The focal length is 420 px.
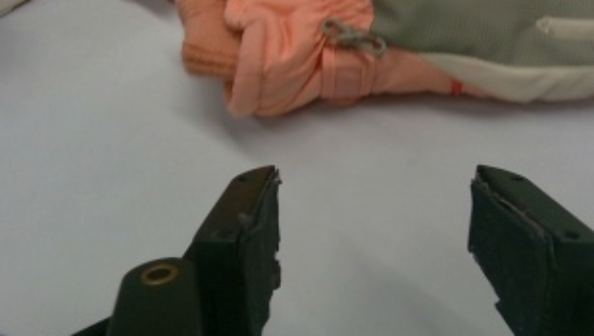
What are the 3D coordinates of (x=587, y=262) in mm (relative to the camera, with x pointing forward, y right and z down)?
(65, 49, 16)

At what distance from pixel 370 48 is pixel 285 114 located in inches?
2.11

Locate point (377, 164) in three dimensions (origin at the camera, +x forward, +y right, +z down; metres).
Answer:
(0.180, 0.036, -0.002)

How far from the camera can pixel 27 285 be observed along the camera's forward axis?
6.88 inches

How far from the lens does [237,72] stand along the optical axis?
0.556ft

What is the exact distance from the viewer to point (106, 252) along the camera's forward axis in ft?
0.582

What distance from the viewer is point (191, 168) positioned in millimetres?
195

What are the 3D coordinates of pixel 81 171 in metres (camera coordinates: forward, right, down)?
(0.202, -0.098, 0.002)

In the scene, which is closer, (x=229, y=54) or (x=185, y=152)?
(x=229, y=54)

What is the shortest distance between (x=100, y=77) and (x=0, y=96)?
53 millimetres

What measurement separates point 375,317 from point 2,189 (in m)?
0.177

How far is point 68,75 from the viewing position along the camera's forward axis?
242 mm

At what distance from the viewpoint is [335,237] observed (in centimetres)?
16.6

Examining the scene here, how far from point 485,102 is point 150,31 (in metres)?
0.191

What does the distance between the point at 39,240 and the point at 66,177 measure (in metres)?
0.031

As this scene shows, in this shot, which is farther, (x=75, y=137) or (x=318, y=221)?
(x=75, y=137)

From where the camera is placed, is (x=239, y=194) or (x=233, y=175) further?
(x=233, y=175)

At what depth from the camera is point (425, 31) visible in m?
0.168

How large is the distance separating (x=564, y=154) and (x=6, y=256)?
0.239 metres

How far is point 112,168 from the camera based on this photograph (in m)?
0.201

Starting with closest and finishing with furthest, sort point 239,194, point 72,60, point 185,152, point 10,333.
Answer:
point 239,194 < point 10,333 < point 185,152 < point 72,60

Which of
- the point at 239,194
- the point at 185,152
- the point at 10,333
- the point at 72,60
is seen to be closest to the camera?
the point at 239,194

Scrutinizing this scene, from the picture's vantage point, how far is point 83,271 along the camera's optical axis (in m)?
0.174
